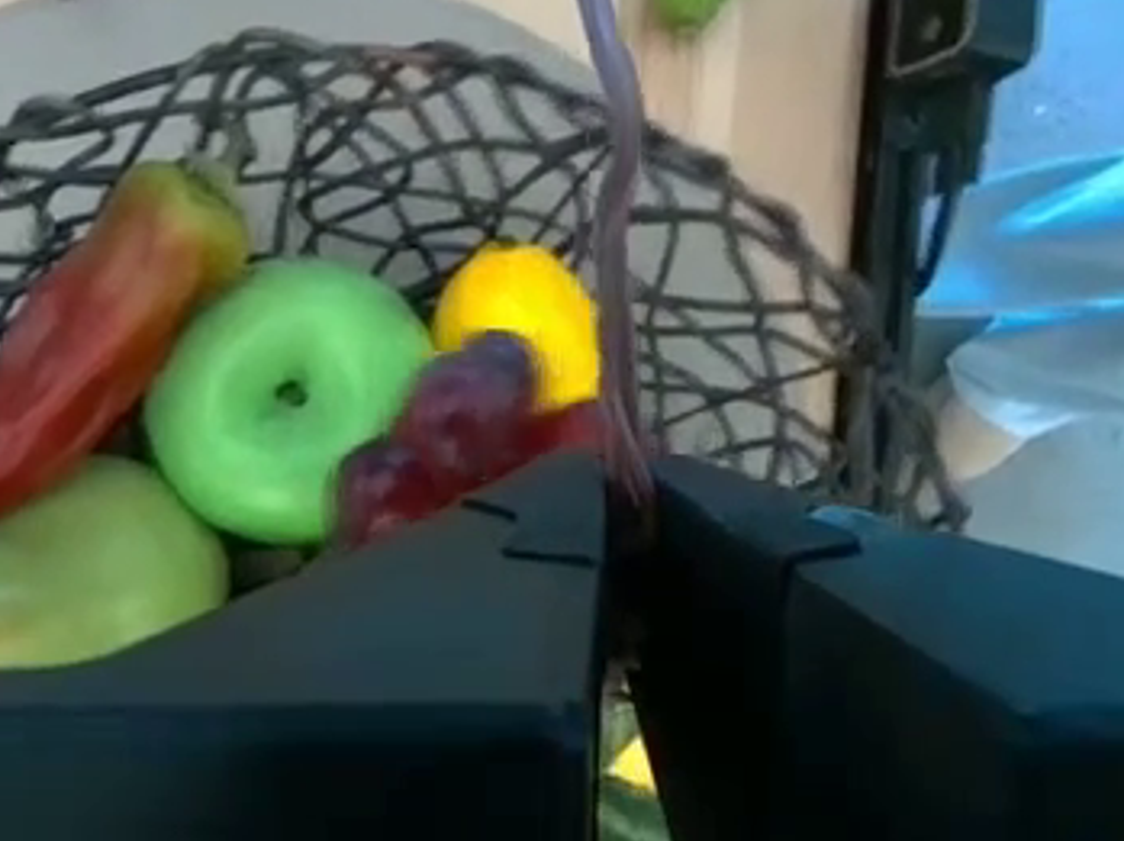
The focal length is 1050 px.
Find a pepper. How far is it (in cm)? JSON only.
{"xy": [159, 249], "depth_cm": 24.6}
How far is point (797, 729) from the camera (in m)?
0.07
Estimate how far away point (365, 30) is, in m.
0.36
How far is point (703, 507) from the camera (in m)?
0.08
